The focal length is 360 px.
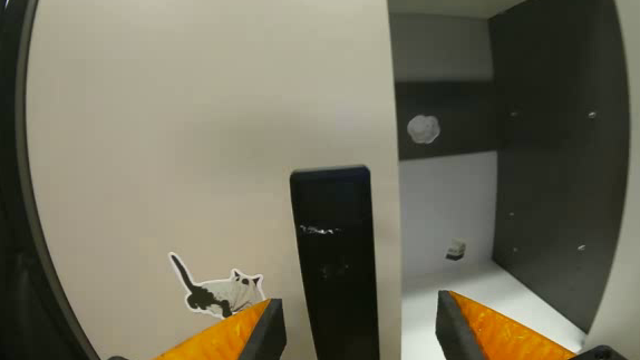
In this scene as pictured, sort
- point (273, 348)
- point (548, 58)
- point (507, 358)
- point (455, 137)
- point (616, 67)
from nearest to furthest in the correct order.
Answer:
point (507, 358) → point (273, 348) → point (616, 67) → point (548, 58) → point (455, 137)

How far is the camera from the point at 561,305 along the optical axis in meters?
0.287

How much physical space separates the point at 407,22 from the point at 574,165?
24.9 cm

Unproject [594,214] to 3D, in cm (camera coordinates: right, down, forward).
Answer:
(23.7, 4.2, 24.2)

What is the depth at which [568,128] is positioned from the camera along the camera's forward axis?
10.64 inches

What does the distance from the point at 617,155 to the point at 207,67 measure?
0.974 feet

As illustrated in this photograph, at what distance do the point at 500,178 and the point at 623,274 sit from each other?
23.5 cm

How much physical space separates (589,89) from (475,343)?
264mm

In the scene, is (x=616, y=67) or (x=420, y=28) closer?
(x=616, y=67)

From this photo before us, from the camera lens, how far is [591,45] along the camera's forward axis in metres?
0.212

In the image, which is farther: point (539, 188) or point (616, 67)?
point (539, 188)

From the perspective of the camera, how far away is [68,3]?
0.459 ft

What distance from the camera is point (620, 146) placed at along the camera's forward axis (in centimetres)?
20.4

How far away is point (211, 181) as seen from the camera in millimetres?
177

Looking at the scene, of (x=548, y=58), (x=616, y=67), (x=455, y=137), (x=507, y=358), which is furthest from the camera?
(x=455, y=137)

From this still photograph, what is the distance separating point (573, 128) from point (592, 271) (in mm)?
152

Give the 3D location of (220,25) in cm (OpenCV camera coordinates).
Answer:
(-4.9, -8.2, 14.9)

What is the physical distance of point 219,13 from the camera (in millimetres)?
147

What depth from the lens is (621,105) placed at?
0.194m

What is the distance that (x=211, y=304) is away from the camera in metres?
0.205

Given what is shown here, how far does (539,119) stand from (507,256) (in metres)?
0.205

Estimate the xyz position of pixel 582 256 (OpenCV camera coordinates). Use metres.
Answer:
(0.240, 0.090, 0.258)

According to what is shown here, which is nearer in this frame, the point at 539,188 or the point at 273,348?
the point at 273,348
